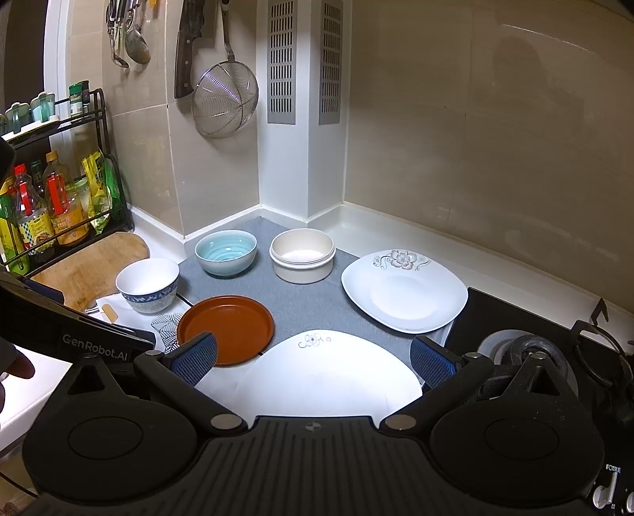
**Question:** How far from the camera would you say the point at x=326, y=217 is (cm)? Round it. Format: JSON
**Answer:** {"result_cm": 73}

**Question:** Distance of the point at x=127, y=168 from the lens (cm)? Round it. Format: JSON
**Answer:** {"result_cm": 67}

**Question:** In the actual world, the point at x=98, y=87 is how far from the point at x=543, y=249 (cm)? Round it. Format: JSON
**Answer:** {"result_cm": 126}

**Question:** Would you say the point at x=464, y=89 or the point at x=98, y=87 is farther from the camera? Format: JSON
**Answer:** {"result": "point at x=98, y=87"}

